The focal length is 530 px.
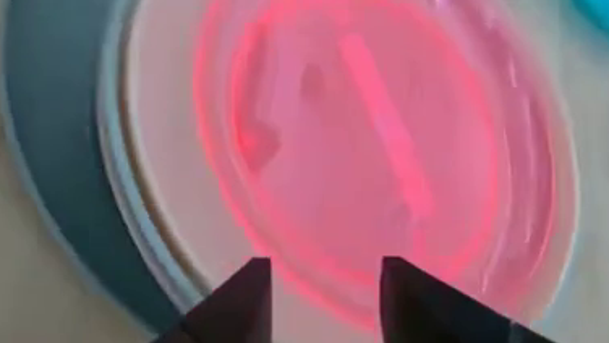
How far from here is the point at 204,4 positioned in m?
0.16

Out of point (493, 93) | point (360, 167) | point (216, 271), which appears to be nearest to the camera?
point (216, 271)

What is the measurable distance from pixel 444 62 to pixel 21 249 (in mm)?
177

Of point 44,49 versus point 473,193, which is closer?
point 44,49

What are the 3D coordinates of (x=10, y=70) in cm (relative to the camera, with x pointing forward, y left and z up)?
(17.0, 9.8, 3.4)

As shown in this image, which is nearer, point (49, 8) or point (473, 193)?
point (49, 8)

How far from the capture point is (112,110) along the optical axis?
0.14m

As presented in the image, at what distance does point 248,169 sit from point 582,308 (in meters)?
0.22

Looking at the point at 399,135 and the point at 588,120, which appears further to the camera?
the point at 588,120

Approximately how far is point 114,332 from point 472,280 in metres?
0.13

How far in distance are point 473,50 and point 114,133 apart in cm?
15.5

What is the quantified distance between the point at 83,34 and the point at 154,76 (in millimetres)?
57

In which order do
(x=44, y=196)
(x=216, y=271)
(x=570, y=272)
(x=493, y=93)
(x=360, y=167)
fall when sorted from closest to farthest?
(x=216, y=271) → (x=44, y=196) → (x=360, y=167) → (x=493, y=93) → (x=570, y=272)

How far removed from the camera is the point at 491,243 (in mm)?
201

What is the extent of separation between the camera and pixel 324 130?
0.19 metres

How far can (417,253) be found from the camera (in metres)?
0.19

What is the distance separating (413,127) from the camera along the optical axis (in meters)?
0.21

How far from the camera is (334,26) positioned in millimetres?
198

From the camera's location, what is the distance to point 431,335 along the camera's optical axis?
79 millimetres

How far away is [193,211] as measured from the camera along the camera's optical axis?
142 mm

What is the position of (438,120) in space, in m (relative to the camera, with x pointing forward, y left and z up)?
(0.212, -0.052, 0.020)

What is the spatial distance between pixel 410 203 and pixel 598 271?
17.1 centimetres

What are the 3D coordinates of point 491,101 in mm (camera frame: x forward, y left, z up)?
(224, -77, 29)
